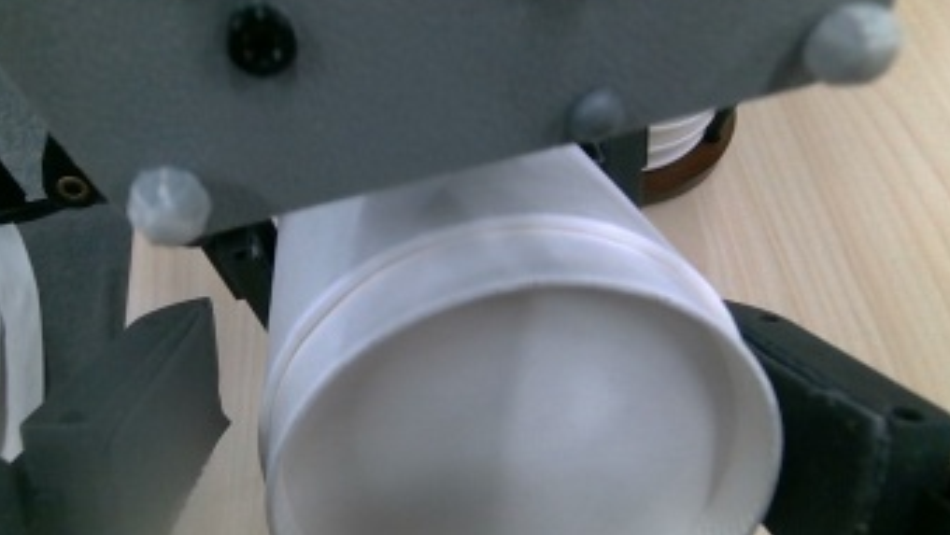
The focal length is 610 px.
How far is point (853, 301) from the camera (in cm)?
24.6
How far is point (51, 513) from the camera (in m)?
0.064
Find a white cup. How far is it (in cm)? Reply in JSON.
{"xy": [519, 441], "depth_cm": 7.5}
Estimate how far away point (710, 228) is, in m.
0.266
